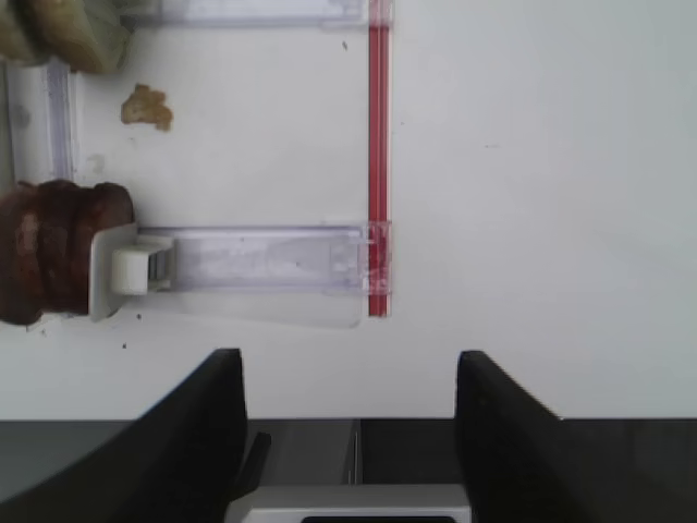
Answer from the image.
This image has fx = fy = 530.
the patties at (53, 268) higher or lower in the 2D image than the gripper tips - higher
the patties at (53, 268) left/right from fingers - left by 4.9in
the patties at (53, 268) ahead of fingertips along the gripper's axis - 4.3in
